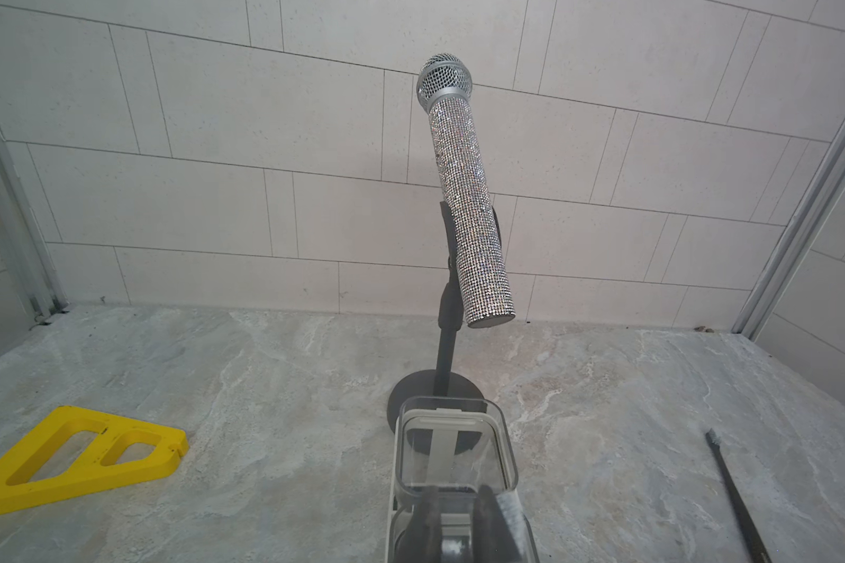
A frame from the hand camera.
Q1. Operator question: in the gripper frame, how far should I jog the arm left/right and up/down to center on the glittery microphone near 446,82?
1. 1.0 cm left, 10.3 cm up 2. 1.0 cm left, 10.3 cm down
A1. 1

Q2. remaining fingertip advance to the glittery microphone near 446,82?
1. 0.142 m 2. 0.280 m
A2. 2

